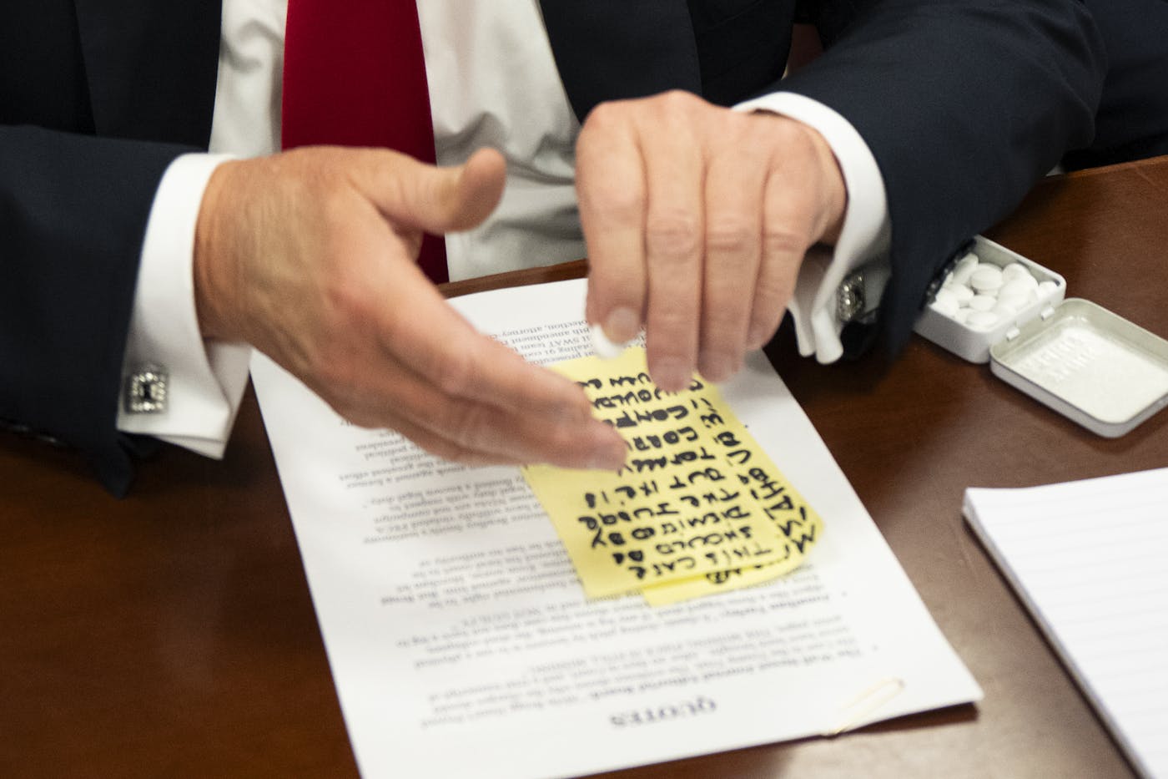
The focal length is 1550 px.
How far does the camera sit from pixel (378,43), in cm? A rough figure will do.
63 cm.
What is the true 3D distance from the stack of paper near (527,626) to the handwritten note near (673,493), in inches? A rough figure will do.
3 in.
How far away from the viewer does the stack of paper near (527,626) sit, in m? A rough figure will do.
0.46 m.
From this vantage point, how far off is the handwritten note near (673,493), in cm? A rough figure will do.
50 cm.
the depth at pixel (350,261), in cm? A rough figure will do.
45 cm.
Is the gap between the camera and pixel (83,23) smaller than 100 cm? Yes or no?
Yes.
